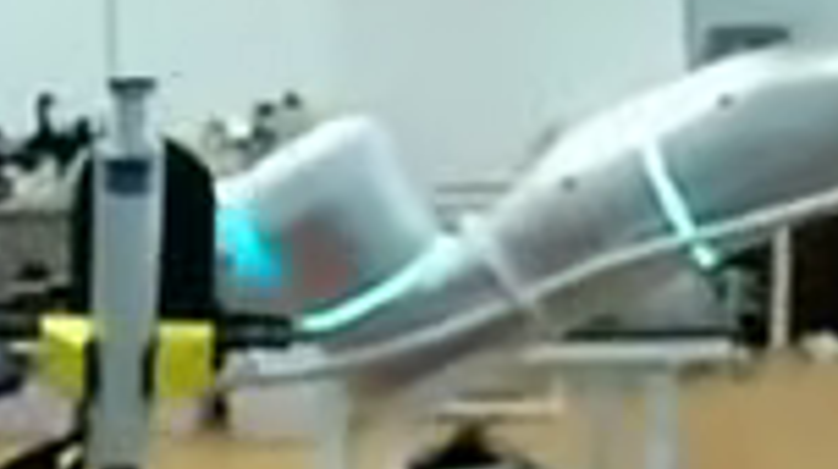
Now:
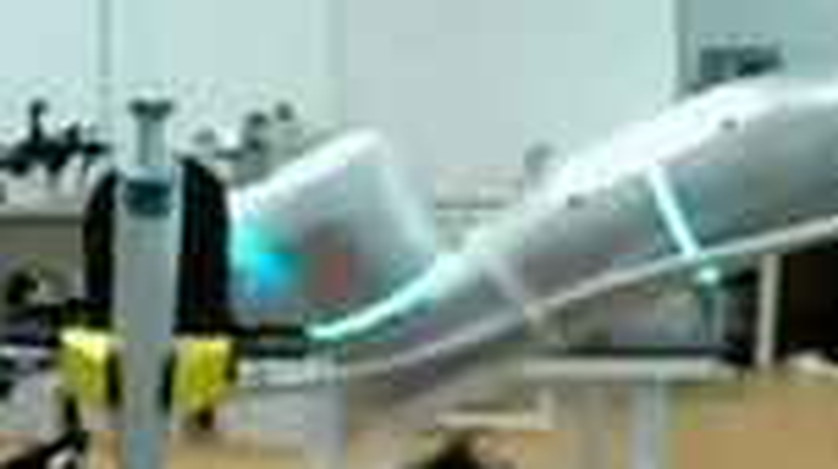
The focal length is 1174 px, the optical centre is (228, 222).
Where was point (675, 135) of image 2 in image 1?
[671, 111]
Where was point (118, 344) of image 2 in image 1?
[97, 332]
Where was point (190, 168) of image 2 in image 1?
[174, 151]
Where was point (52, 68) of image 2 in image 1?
[59, 62]
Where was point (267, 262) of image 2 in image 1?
[256, 250]
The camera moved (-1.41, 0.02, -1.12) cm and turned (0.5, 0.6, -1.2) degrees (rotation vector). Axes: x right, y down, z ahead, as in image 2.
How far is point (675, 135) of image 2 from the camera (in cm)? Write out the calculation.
In image 1: (671, 111)
Lens distortion: too large to triangulate
Depth by eye ≈ 61.8 cm
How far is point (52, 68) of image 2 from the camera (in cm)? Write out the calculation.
In image 1: (59, 62)
Lens distortion: small
Without the rotation = (59, 62) rotated by (-0.5, -0.6, 1.2) degrees = (50, 69)
Shift in x = 50 - 52 = -2 px, too small to triangulate
Depth by eye ≈ 552.3 cm
